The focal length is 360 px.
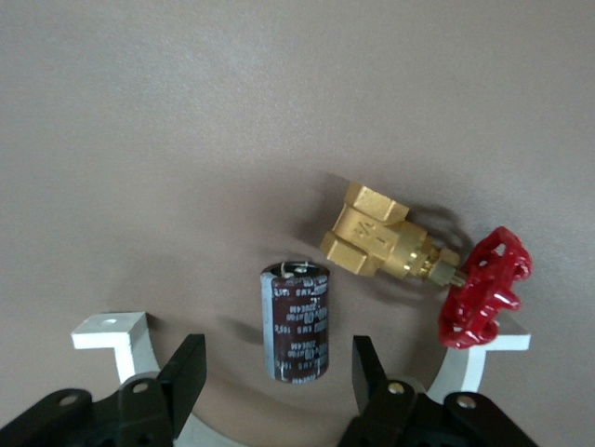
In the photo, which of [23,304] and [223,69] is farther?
[23,304]

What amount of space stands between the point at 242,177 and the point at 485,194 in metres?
0.11

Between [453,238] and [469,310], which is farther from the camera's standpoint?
[453,238]

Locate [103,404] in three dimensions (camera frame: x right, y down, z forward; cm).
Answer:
(-6.1, 5.5, 11.1)

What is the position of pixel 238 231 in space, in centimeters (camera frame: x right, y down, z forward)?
(-2.9, 0.2, 17.1)

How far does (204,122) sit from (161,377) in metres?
0.11

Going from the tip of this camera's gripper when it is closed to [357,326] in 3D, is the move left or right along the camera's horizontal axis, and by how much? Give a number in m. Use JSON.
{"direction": "right", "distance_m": 0.038}

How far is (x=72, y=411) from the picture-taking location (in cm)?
9.9

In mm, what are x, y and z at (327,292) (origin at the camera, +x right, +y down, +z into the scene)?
(12, 29, 158)

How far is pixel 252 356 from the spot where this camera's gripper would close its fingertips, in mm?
23

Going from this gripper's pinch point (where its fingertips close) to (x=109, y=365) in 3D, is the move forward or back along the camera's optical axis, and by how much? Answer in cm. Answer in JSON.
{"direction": "forward", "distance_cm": 2.1}

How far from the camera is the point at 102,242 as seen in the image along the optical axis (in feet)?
0.57

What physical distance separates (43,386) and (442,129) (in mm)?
237

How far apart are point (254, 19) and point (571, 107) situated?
0.14 m

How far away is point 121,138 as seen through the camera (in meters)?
0.16

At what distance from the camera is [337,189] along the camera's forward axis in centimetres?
16.6

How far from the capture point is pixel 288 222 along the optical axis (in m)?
0.17

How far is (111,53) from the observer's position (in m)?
0.16

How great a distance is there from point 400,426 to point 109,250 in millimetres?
150

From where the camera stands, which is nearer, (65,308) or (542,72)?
(542,72)

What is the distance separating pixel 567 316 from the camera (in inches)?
6.83

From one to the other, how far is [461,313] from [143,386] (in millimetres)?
121

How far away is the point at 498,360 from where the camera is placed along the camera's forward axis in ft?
0.59

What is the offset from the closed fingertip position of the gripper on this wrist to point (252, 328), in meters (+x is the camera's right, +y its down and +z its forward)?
(-0.014, -0.012, 0.015)

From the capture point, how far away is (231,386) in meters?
0.19
